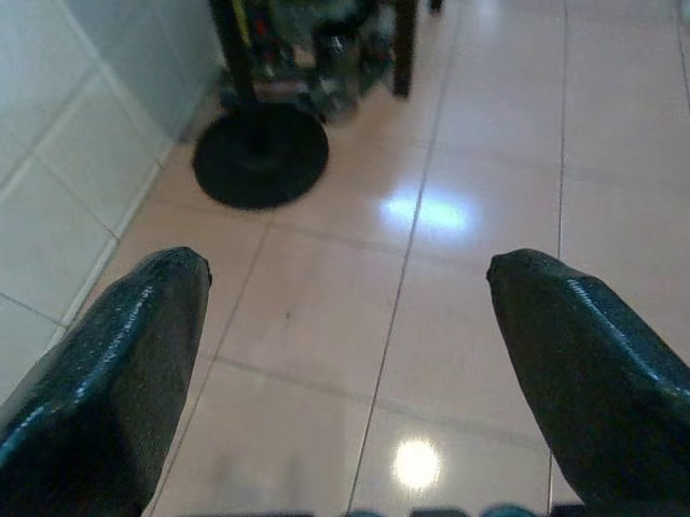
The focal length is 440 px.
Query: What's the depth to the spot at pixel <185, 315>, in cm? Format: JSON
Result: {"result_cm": 8.5}
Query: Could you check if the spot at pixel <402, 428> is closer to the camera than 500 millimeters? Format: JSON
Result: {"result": false}
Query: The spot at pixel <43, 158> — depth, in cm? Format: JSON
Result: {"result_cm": 65.9}
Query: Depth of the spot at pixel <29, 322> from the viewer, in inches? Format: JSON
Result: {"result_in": 27.9}
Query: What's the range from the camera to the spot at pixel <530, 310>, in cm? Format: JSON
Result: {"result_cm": 8.4}
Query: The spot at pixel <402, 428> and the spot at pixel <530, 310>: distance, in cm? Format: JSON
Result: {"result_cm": 68.6}
